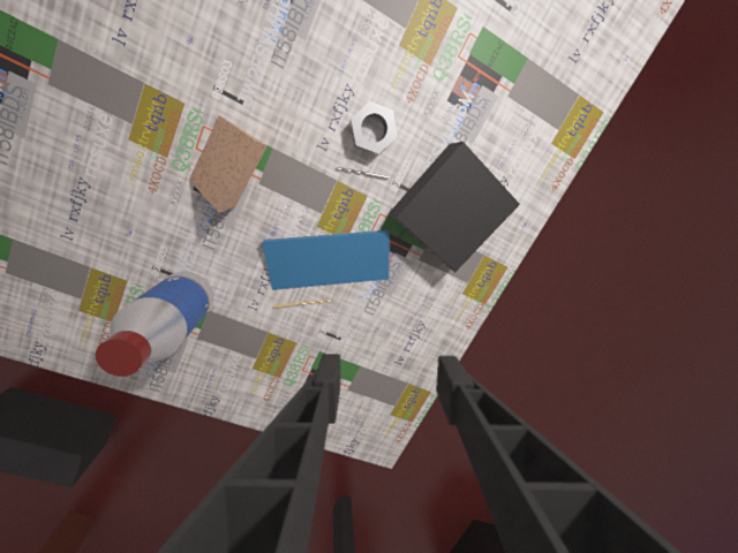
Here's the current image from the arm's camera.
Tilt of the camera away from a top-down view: 19 deg
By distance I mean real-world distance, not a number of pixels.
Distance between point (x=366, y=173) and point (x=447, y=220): 93 millimeters
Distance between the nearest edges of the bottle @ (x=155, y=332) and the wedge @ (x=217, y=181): 83 millimeters
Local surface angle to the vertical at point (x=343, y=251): 77 deg
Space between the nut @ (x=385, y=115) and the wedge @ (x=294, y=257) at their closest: 75 millimeters
